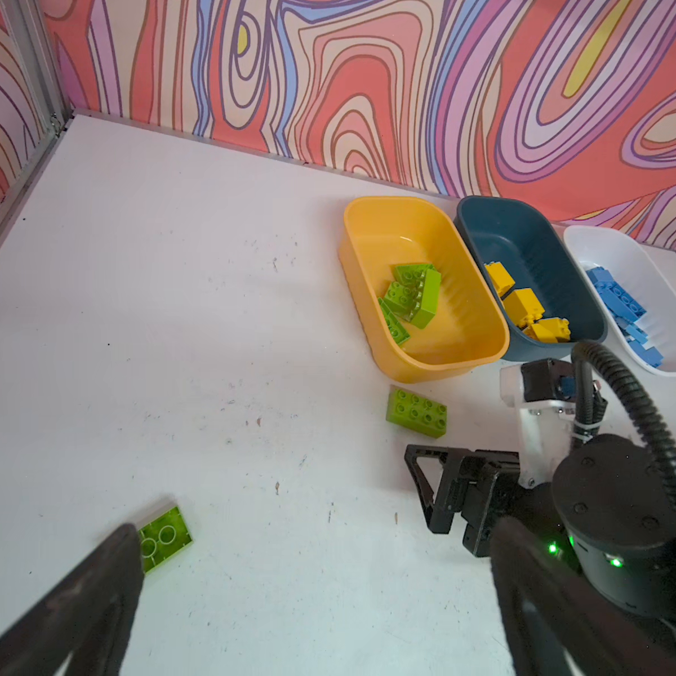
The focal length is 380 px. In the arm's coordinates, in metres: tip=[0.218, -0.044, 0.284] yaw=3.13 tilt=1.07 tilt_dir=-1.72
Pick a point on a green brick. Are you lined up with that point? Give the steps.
Green brick: at (416, 412)
Spot straight below the gripper: (228, 588)
Gap right in the image ~ 0.184 m
Gap up in the image ~ 0.152 m
Image right, in the arm's axes = (cos(yaw), sin(yaw)) = (cos(3.13), sin(3.13)) = (-1.000, 0.012)
Image up, in the arm's axes = (-sin(yaw), cos(yaw)) = (-0.012, -1.000)
Move = gap right * image right + gap up * image up = 0.184 * (-1.000, 0.012) + 0.152 * (-0.012, -1.000) = (-0.186, -0.150) m
Target = tip + move = (0.218, -0.044) + (-0.186, -0.150) = (0.032, -0.194) m
Distance to move = sqrt((-0.186)**2 + (-0.150)**2) = 0.239 m
Lined up (within 0.02 m)? 0.239 >= 0.02, so no
